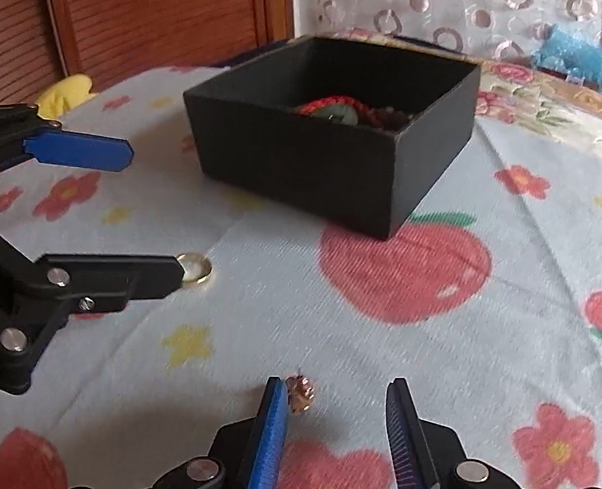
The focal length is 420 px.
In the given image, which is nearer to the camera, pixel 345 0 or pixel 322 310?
pixel 322 310

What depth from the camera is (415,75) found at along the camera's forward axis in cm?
25.3

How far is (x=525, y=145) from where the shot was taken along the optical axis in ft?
0.846

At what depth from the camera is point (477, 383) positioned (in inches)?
5.26

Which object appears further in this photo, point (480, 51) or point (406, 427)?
point (480, 51)

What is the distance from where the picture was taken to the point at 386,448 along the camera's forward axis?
0.396 ft

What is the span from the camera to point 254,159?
0.694 feet

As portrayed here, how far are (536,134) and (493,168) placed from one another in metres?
0.074

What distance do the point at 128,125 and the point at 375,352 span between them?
299 mm

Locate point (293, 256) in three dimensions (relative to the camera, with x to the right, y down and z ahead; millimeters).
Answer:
(-4, 6, 191)

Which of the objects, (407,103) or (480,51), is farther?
(480,51)

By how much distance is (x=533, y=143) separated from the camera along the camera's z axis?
26.0 cm

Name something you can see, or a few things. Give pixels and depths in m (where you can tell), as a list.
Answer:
- floral quilt [575, 103]: 0.975 m
- black box [331, 157]: 0.180 m
- ornament [300, 392]: 0.133 m
- ring [195, 268]

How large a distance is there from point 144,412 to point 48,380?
5.4 cm

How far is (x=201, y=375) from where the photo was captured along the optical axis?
0.485 ft

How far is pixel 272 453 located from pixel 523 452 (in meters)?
0.085

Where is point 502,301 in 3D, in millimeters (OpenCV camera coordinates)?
(85, 23, 160)

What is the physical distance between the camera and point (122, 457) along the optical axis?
0.407ft
